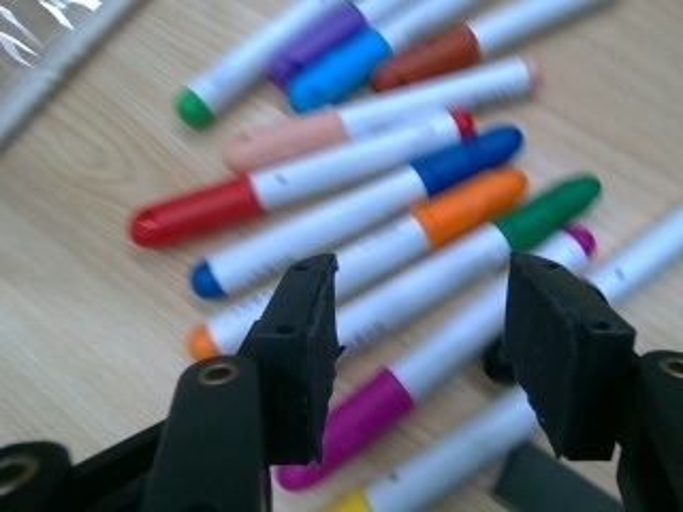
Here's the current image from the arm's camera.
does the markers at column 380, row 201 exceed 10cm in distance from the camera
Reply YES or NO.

YES

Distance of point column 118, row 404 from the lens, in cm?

Around 16.5cm.

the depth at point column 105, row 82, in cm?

Point column 105, row 82 sits about 21.0cm away.

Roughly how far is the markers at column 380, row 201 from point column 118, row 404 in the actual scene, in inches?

Approximately 4.6in.

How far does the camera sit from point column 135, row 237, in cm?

17.5cm or so.

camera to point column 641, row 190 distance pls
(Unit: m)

Point column 641, row 190 sits about 0.180m away.

